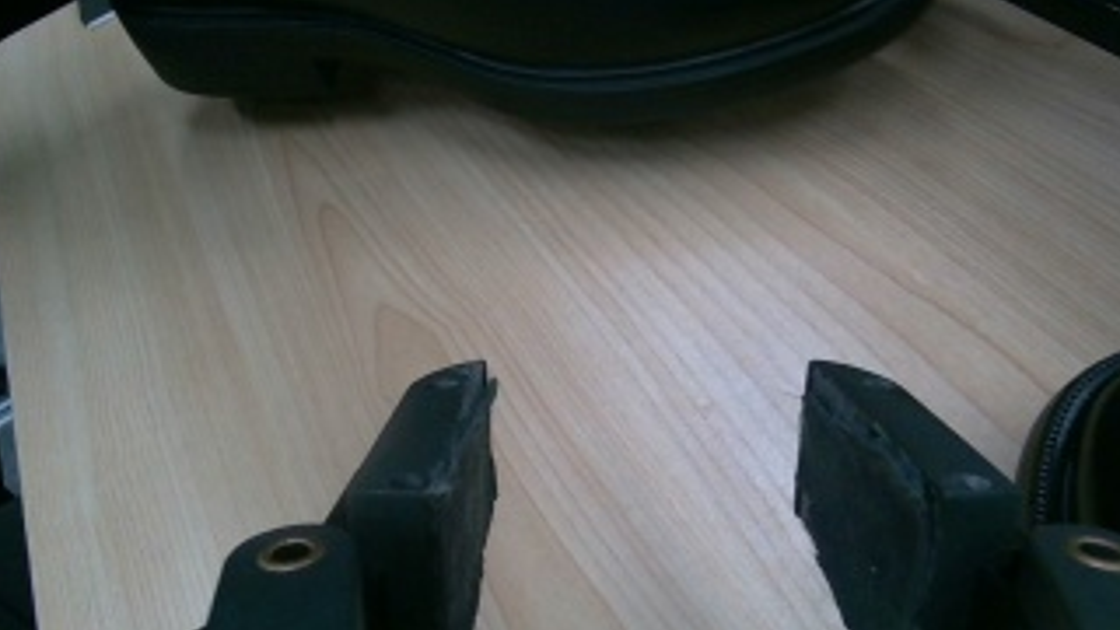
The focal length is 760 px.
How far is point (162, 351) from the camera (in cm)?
25.5
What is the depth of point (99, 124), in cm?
33.9
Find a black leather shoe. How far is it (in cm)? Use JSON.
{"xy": [621, 40], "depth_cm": 22.5}
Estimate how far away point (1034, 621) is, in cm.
6.7
